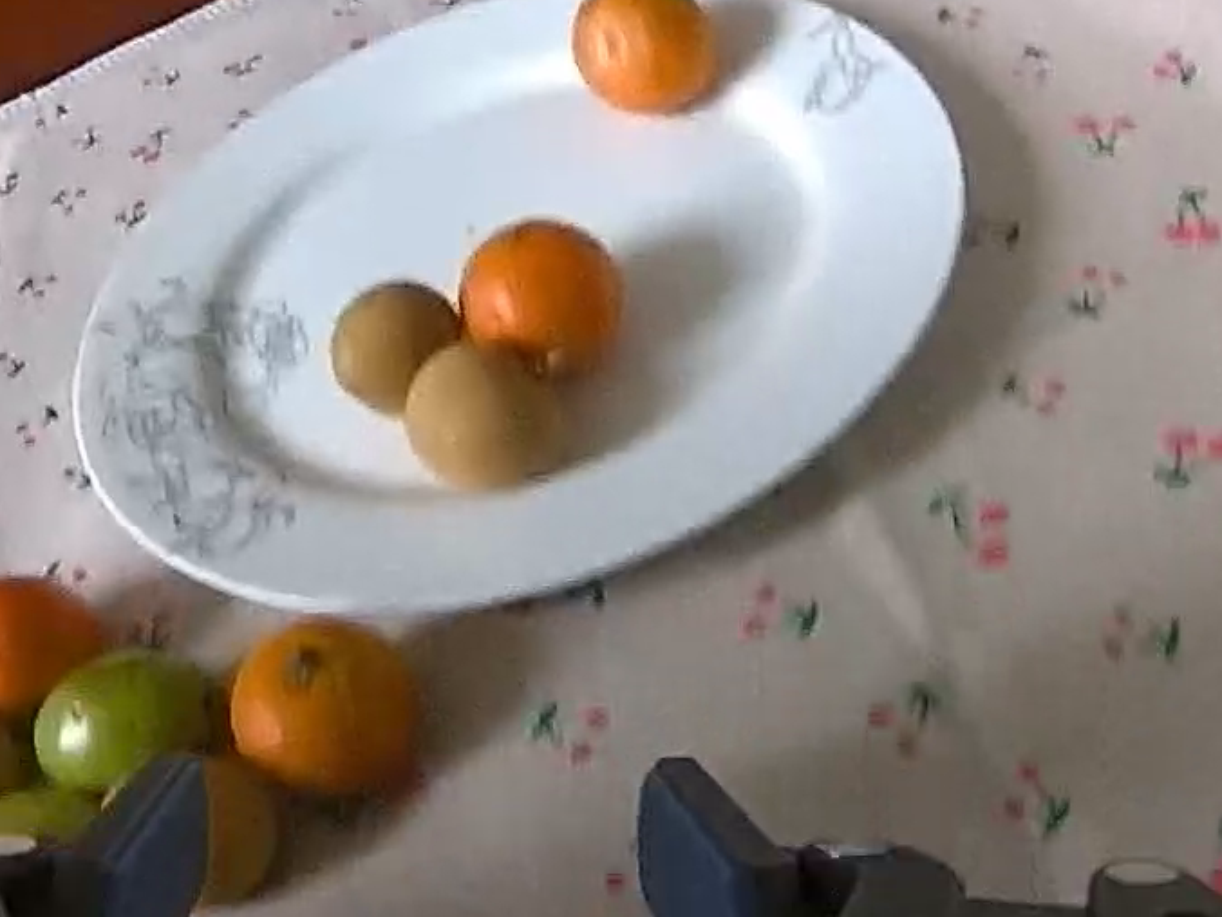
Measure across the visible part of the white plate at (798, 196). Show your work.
Real size: about 20.1 cm
Edge pixels: (91, 486), (943, 111)
Size in the image = sqrt((943 - 91)^2 + (486 - 111)^2) = 931 px
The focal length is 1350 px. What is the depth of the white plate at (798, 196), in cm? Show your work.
Distance = focal length * real size / size in the image = 1350 * 20.1 / 931 = 29.1 cm
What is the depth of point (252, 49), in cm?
42.5
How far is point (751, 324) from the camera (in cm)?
26.4
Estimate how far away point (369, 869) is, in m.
0.216
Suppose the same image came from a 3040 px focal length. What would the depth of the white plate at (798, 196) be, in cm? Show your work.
Distance = focal length * real size / size in the image = 3040 * 20.1 / 931 = 65.6 cm
